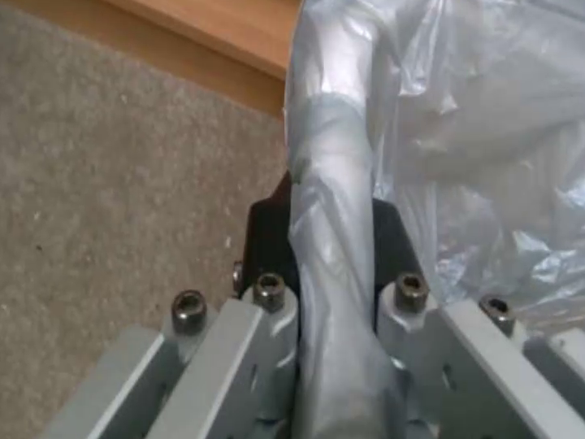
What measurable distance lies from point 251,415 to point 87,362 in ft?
0.84

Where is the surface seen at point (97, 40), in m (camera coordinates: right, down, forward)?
(-0.190, -0.132, 0.380)

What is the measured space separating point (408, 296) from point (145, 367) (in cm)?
6.0

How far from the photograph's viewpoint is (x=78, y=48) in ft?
1.23

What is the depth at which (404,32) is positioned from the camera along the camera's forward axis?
5.46 inches

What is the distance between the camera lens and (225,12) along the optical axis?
36.5cm

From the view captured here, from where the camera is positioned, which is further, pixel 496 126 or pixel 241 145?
pixel 241 145

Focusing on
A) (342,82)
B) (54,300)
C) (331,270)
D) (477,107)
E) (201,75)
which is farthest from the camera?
(201,75)

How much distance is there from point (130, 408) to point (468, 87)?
139 mm

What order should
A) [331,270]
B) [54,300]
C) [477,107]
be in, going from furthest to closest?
[54,300]
[477,107]
[331,270]

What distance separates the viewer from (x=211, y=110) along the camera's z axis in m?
0.40

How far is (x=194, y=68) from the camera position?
0.39 m

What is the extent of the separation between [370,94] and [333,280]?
0.06 m

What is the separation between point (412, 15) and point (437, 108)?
0.03 meters

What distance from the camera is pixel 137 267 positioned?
329 mm

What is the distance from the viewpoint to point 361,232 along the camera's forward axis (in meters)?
0.11

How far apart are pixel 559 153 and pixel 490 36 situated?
51mm

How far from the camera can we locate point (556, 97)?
15.1 cm

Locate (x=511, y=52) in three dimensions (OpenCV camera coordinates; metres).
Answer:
(0.081, -0.046, 0.145)

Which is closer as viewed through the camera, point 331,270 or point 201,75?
point 331,270

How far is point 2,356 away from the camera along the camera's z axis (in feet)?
0.91

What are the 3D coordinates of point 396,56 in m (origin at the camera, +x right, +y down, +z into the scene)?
(0.037, -0.044, 0.141)

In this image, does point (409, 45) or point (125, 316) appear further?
point (125, 316)
